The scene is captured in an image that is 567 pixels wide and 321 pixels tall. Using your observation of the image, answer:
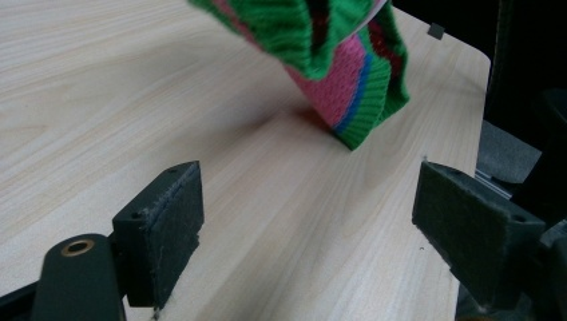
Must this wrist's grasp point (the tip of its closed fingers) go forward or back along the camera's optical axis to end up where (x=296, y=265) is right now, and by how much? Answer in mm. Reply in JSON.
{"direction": "forward", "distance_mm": 32}

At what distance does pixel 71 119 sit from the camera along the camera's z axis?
0.542ft

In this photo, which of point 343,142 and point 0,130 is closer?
point 0,130

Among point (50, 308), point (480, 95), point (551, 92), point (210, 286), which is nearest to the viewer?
point (50, 308)

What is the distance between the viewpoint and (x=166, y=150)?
16.9 cm

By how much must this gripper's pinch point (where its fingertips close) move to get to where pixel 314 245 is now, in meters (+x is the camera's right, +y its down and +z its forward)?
(0.007, 0.038, 0.042)

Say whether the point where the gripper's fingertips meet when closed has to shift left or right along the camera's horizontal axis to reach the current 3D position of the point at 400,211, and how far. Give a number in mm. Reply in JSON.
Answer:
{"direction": "right", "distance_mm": 65}

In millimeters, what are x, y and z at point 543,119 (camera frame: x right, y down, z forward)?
(301, -48, 334)

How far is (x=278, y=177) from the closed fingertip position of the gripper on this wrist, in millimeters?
66

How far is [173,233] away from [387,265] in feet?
0.41

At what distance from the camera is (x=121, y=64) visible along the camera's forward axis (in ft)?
0.67

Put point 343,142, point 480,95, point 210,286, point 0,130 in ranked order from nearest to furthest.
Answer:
point 210,286 < point 0,130 < point 343,142 < point 480,95

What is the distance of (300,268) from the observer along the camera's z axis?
0.478 ft

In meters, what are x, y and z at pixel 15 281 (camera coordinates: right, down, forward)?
(-0.105, 0.047, 0.113)

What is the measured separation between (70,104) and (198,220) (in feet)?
0.44

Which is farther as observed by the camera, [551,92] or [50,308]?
[551,92]

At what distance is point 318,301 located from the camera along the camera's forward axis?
0.14 m

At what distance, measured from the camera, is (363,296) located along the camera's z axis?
0.475 feet

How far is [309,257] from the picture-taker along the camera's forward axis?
15.0 cm

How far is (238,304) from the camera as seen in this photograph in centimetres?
12.8

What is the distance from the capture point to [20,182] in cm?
13.7

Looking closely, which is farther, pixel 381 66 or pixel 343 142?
pixel 343 142

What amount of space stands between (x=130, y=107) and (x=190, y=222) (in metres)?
0.12

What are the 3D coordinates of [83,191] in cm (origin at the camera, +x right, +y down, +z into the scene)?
(-9.8, 1.5, 14.2)

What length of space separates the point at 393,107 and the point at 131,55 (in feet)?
0.66

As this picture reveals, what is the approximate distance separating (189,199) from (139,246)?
0.02 metres

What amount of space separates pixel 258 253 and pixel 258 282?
0.047ft
